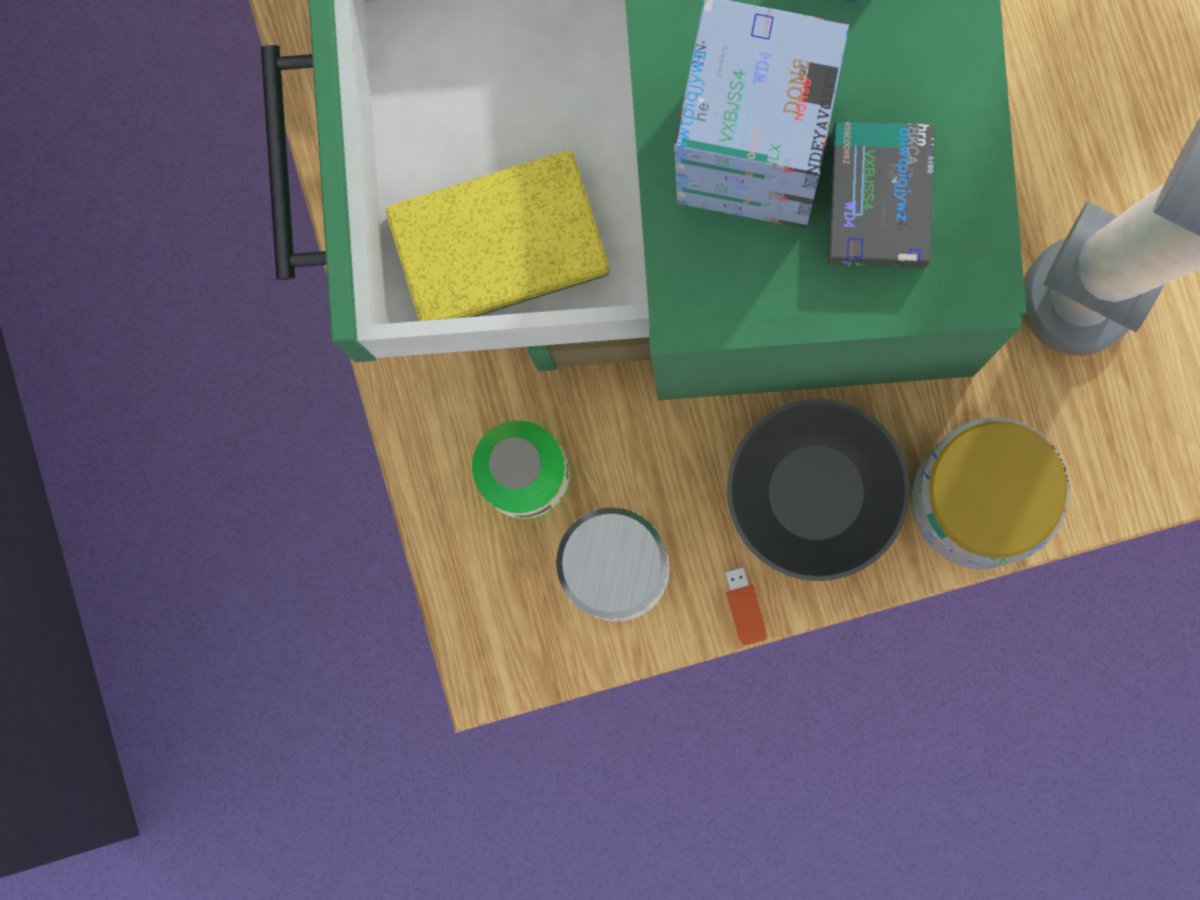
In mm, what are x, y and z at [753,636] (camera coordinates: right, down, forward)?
(96, 116, 1997)

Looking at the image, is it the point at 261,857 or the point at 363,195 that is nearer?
the point at 363,195

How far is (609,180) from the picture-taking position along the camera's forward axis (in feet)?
6.128

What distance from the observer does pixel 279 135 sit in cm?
181.0

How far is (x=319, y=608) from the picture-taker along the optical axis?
9.049 feet

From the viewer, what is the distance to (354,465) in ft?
9.072

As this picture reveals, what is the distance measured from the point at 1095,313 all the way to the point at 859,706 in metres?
0.888

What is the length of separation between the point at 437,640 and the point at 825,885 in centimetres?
81.4

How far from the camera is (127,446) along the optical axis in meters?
2.773

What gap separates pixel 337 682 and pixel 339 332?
104.6 cm

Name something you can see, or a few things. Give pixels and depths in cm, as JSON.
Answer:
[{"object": "sponge", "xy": [498, 239], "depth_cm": 184.2}, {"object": "can", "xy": [612, 564], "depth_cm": 189.0}]

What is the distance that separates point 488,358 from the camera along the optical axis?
2023 mm

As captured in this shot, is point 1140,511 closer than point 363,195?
No

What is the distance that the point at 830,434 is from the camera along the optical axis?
2.004 meters

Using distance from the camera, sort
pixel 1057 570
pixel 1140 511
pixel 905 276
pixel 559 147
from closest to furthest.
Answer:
pixel 905 276
pixel 559 147
pixel 1140 511
pixel 1057 570

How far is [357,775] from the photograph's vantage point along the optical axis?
2747 millimetres

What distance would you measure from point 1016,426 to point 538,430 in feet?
0.938

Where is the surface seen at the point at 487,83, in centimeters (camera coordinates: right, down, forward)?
(-6.6, -21.5, 187.4)
